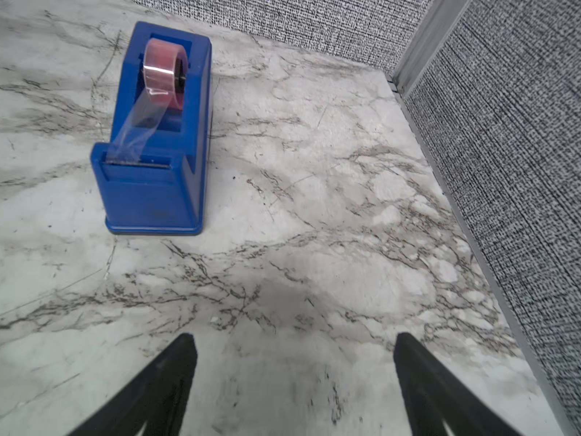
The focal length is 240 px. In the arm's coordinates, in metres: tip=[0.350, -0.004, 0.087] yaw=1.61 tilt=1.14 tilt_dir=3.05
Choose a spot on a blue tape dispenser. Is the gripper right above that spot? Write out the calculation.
Blue tape dispenser: at (149, 167)
Spot straight below the gripper: (266, 374)
Offset right in the image ≈ -0.084 m
Offset up in the image ≈ 0.081 m
Image right, in the arm's axes = (cos(yaw), sin(yaw)) = (cos(1.61), sin(1.61)) = (-0.039, 0.999)
Image up, in the arm's axes = (-sin(yaw), cos(yaw)) = (-0.999, -0.039)
Move = offset right × image right + offset up × image up = -0.084 × (-0.039, 0.999) + 0.081 × (-0.999, -0.039) = (-0.078, -0.087) m
Target = tip + move = (0.350, -0.004) + (-0.078, -0.087) = (0.272, -0.091) m
Length of the move = √((-0.078)² + (-0.087)²) = 0.117 m
Lined up (within 0.02 m)? 0.117 ≥ 0.02, so no
